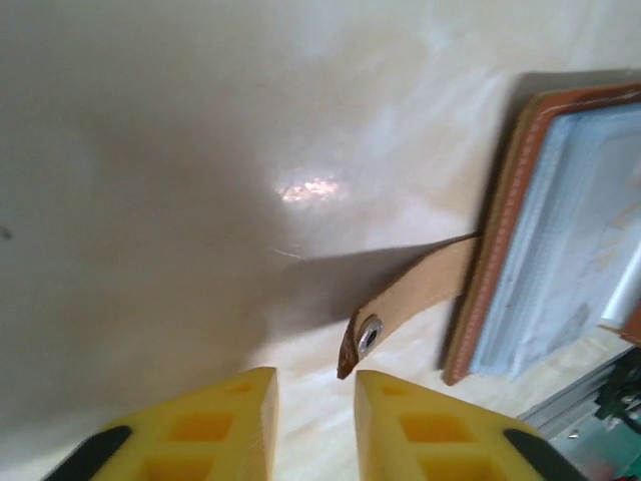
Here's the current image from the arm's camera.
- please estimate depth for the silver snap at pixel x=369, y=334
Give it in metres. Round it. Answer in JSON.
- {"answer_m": 0.10}
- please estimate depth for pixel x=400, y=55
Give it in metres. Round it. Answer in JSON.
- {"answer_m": 0.08}
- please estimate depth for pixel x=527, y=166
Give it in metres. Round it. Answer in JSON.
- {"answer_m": 0.10}
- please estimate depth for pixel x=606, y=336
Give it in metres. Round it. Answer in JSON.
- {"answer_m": 0.24}
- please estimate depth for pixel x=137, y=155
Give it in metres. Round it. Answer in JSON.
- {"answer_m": 0.06}
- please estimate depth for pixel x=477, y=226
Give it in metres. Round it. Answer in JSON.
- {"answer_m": 0.12}
